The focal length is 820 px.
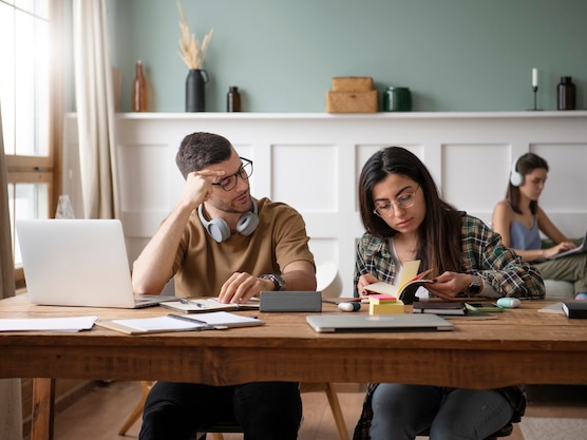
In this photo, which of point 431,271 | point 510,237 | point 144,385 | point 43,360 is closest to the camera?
point 43,360

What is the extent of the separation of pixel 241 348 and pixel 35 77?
2756 mm

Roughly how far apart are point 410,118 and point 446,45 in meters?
0.47

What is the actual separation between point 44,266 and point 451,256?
1.16 metres

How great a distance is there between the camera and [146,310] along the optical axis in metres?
2.20

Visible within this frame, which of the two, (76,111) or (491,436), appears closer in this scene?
(491,436)

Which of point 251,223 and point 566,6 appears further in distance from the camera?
point 566,6

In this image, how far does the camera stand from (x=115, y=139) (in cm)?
468

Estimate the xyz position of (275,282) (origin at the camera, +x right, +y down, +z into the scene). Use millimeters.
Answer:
(-54, 182, 2402)

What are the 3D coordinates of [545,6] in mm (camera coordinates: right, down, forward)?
(1420, -1203, 4621)

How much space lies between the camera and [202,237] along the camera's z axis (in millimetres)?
2636

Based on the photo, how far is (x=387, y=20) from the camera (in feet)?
15.4

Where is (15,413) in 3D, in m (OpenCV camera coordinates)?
(-1.08, 0.75, 3.18)

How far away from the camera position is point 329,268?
4160 millimetres

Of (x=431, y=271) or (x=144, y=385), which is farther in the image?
(x=144, y=385)

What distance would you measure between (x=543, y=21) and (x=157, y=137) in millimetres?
2297

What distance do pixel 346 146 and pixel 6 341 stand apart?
121 inches

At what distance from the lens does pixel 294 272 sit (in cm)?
252

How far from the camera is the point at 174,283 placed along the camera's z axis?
278 centimetres

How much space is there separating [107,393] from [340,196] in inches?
66.0

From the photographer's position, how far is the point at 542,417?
3730 mm

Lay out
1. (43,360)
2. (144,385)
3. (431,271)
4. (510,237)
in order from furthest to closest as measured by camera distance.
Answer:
(510,237), (144,385), (431,271), (43,360)

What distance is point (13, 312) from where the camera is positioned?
2182mm
